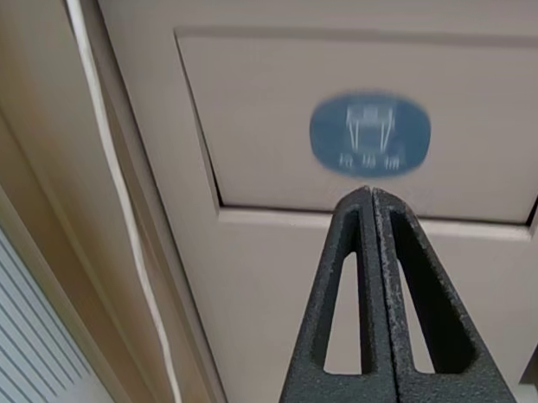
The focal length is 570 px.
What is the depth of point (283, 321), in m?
0.690
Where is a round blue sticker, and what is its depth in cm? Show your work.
Position in the image: (370, 127)
Edge pixels: (310, 135), (429, 135)
Size in the image = 429 − 310 = 119 px
Actual size ≈ 10.0 cm
Distance = focal length × actual size / size in the image = 570 × 10.0 / 119 = 47.9 cm
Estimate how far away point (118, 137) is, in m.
0.442
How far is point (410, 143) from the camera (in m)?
0.480
